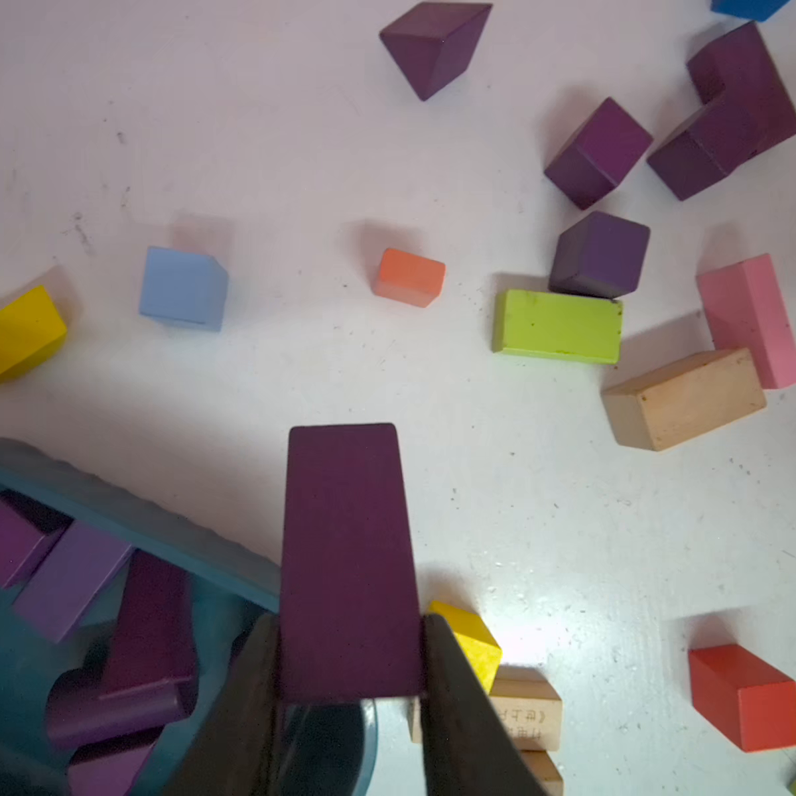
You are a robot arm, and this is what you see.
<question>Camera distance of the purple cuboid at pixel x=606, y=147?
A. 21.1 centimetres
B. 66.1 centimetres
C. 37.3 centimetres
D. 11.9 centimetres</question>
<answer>A. 21.1 centimetres</answer>
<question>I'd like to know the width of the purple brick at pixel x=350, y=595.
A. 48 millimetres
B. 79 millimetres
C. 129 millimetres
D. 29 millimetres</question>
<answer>D. 29 millimetres</answer>
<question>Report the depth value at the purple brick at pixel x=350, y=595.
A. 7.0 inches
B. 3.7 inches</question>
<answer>B. 3.7 inches</answer>
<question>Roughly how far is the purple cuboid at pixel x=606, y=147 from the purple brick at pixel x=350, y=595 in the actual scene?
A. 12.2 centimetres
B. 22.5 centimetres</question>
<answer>B. 22.5 centimetres</answer>
